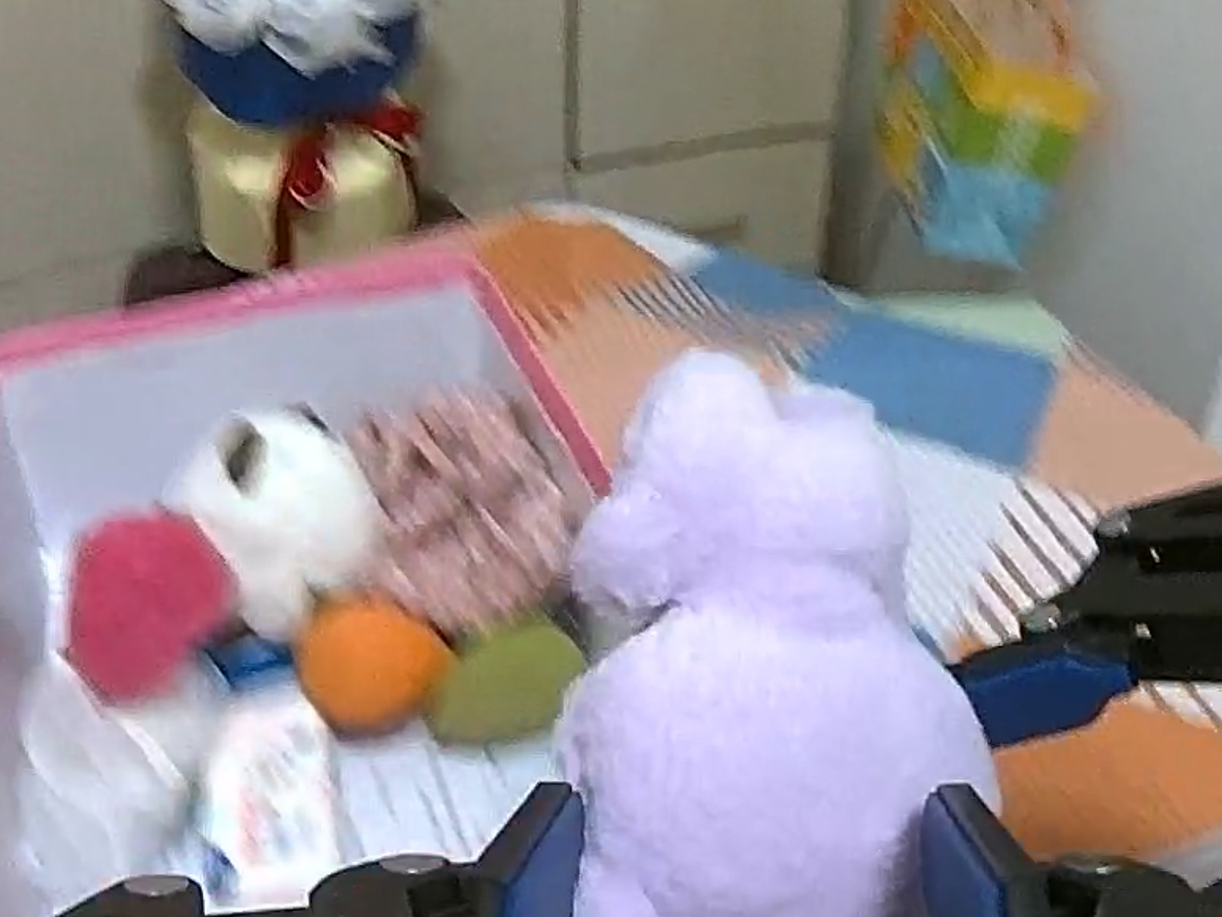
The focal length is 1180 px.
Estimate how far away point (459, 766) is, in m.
0.380
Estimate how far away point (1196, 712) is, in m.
0.434
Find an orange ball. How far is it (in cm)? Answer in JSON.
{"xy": [369, 664], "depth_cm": 36.3}
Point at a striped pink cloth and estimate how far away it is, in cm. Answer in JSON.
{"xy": [460, 511], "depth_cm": 39.0}
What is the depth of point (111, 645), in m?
0.310
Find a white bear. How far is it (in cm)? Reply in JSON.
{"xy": [279, 511], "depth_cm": 35.6}
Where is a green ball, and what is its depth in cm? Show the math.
Position in the image: (507, 684)
Endpoints: (476, 747), (544, 615)
Apparent span = √((544 − 476)² + (747 − 615)²) = 148 px
True span ≈ 4.9 cm
Distance from the camera = focal length × true span ÷ apparent span = 1180 × 4.9 ÷ 148 = 39.1 cm
